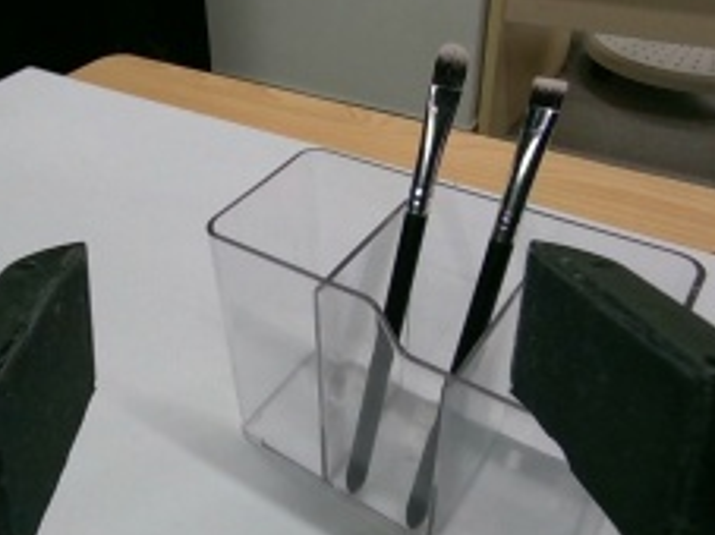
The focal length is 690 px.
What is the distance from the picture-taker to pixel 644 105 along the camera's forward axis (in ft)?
5.872

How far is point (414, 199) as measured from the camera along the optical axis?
0.728 ft

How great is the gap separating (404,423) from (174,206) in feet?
0.793

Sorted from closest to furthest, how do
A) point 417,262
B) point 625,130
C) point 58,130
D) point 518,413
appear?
point 518,413 < point 417,262 < point 58,130 < point 625,130

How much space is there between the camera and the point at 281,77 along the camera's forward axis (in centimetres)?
172.4

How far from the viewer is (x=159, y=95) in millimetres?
560

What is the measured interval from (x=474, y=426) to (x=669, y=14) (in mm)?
1322

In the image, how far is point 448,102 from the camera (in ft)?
0.710

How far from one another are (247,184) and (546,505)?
0.910 ft

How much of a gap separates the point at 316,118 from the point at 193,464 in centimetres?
32.6

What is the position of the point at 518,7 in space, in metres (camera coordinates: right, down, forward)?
(0.313, -0.519, 1.413)

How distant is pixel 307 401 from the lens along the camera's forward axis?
228mm

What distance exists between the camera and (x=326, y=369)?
8.35 inches

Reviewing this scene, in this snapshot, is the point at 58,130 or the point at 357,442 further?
the point at 58,130

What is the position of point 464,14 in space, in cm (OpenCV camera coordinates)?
(21.3, -51.8, 143.2)

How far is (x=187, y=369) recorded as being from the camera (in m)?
0.296

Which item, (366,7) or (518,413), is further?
(366,7)

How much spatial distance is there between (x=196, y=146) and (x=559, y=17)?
3.703 ft

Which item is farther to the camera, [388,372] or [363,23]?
[363,23]

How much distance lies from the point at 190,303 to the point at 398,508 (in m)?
0.149

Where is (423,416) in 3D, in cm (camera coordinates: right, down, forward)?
(1.7, 4.2, 19.8)

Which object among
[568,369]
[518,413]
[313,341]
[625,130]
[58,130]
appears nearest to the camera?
[568,369]

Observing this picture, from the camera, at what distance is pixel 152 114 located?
0.491 m
